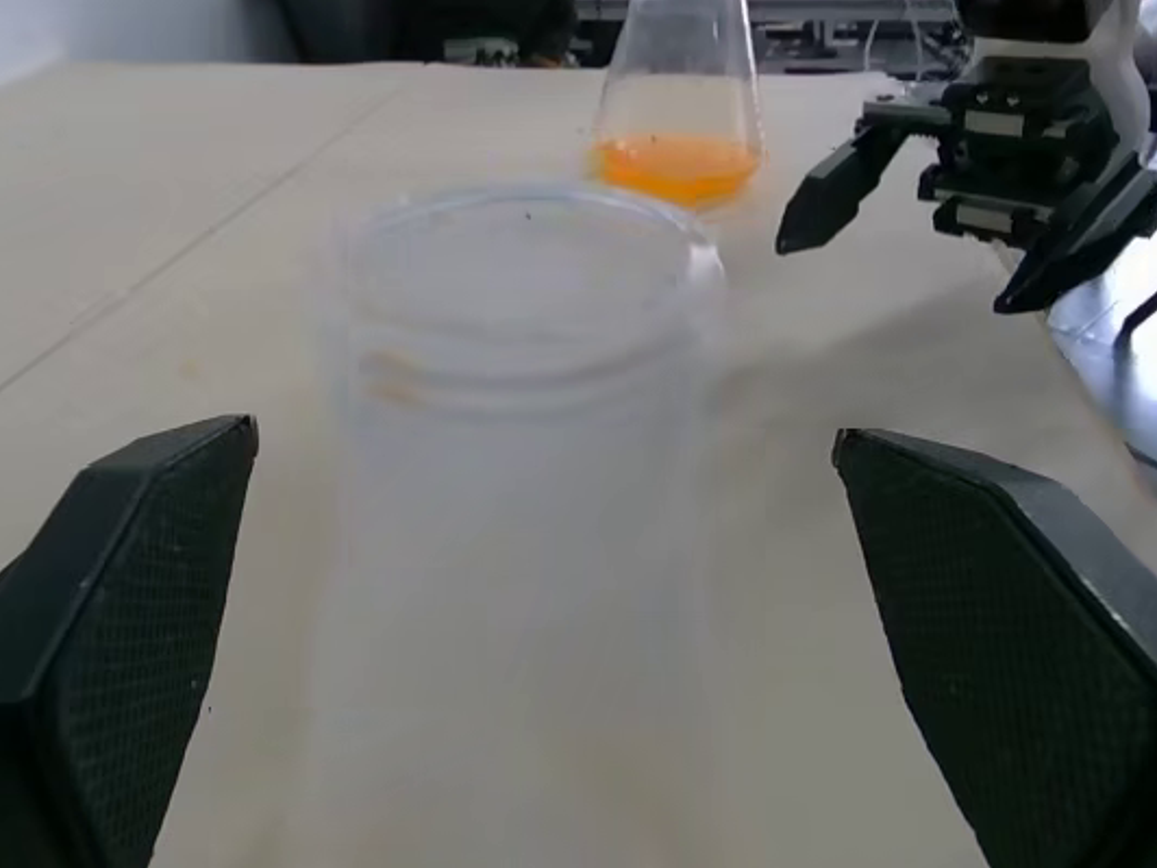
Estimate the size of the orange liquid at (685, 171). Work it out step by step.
Real size ≈ 8.1 cm
Endpoints: (596, 171), (753, 171)
Size in pixels = 753 − 596 = 157 px
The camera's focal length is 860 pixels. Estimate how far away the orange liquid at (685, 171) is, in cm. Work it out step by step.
Depth = focal length × real size ÷ size in pixels = 860 × 8.1 ÷ 157 = 44.4 cm
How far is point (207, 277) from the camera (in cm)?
40.8
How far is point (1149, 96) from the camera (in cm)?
27.9
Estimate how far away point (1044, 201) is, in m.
0.272
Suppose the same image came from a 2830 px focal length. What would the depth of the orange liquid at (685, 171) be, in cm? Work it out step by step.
Depth = focal length × real size ÷ size in pixels = 2830 × 8.1 ÷ 157 = 146.0 cm
